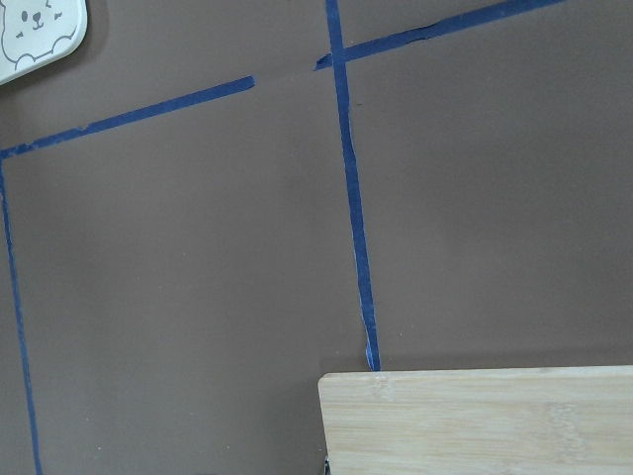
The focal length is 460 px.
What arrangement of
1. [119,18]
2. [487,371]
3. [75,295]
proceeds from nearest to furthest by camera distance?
[487,371]
[119,18]
[75,295]

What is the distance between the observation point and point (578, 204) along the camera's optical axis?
0.936ft

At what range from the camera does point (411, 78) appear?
0.32 meters

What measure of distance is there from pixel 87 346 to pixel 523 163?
1.411 ft

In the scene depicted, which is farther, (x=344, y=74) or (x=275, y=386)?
(x=275, y=386)

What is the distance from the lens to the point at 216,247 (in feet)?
1.29

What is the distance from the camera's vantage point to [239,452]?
1.295 ft

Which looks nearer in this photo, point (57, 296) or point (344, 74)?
point (344, 74)

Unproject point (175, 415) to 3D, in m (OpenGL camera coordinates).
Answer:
(-0.131, -0.165, -0.421)

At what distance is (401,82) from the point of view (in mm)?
324

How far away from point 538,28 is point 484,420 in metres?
0.25

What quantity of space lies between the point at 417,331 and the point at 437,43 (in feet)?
0.66

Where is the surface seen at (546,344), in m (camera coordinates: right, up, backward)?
(0.148, -0.071, -0.296)

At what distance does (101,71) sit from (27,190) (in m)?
0.16

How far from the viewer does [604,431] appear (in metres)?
0.27

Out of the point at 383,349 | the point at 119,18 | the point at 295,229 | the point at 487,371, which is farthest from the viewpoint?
the point at 119,18

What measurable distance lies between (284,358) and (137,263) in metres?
0.17

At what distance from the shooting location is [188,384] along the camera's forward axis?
413 millimetres

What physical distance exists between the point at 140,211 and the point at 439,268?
273mm

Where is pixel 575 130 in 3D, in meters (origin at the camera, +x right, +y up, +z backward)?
(0.160, 0.066, -0.284)

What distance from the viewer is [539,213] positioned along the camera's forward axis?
294mm

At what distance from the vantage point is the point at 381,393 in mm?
324

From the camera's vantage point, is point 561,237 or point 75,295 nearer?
point 561,237
